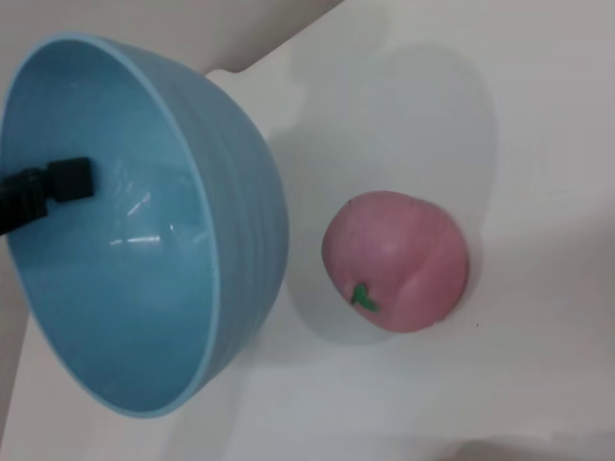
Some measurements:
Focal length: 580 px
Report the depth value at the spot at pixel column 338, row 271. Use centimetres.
25.3 cm
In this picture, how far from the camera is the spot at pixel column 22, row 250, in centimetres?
28.3 cm
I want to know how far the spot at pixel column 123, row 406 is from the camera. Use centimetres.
24.6 cm
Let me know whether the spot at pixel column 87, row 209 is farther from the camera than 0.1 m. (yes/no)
yes
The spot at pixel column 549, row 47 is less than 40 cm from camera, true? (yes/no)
yes
